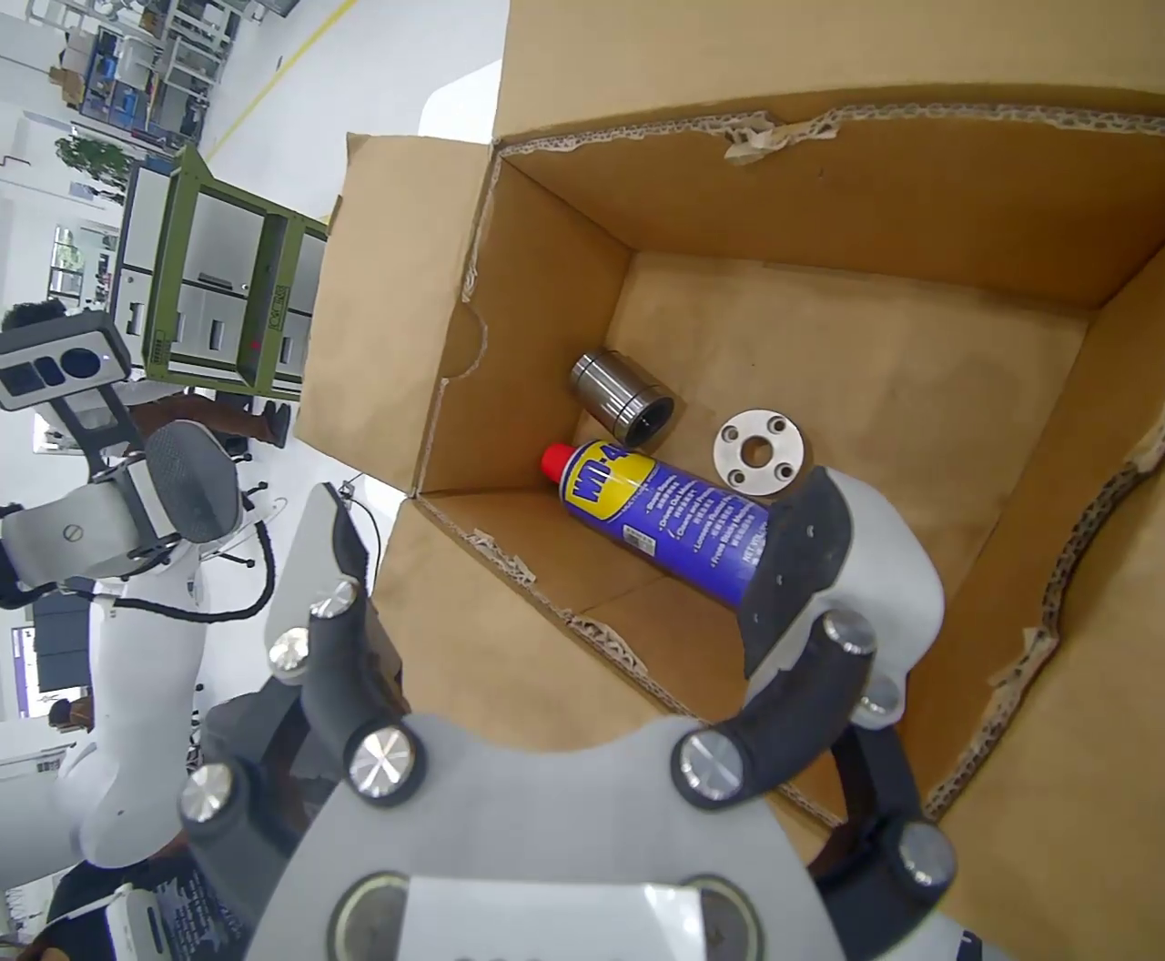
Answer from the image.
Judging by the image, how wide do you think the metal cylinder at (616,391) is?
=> Roughly 0.049 meters.
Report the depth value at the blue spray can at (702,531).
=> Roughly 0.261 meters.
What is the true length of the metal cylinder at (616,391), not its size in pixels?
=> Roughly 0.083 meters.
